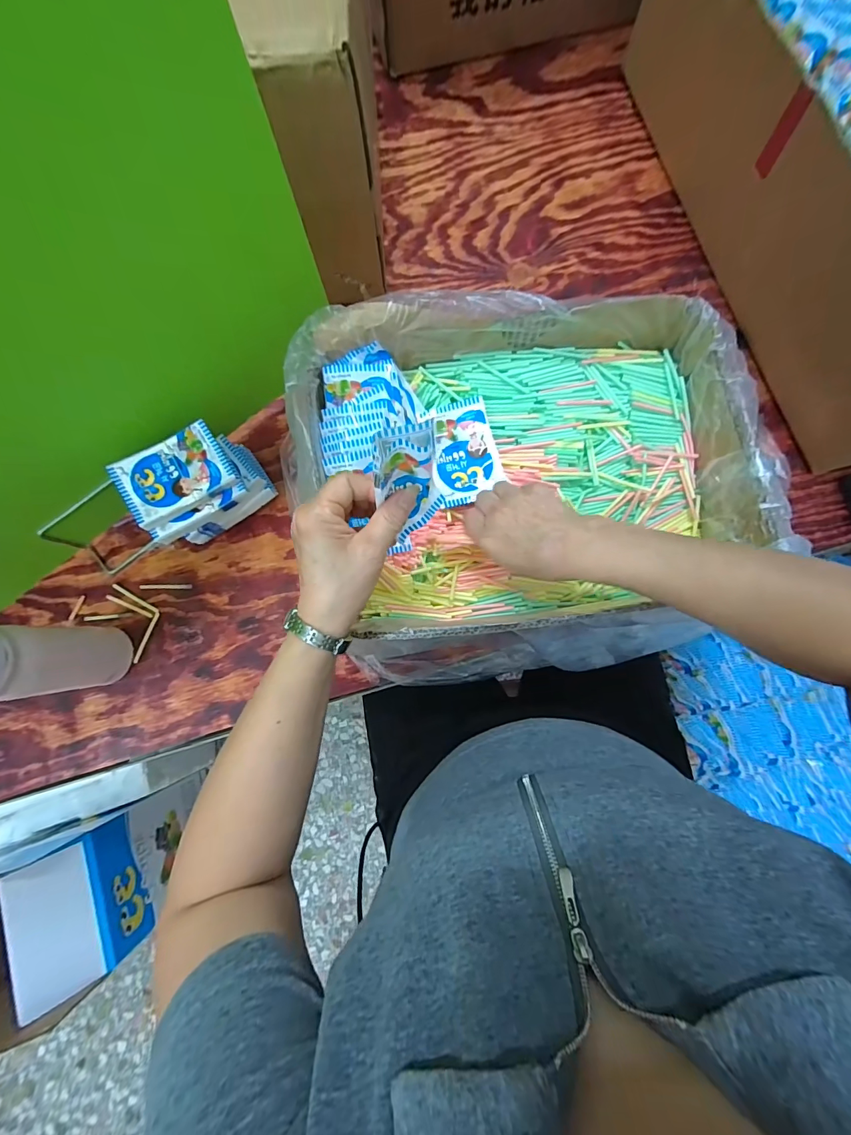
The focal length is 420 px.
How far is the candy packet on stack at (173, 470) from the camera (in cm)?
42.8
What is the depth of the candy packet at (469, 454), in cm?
43.5
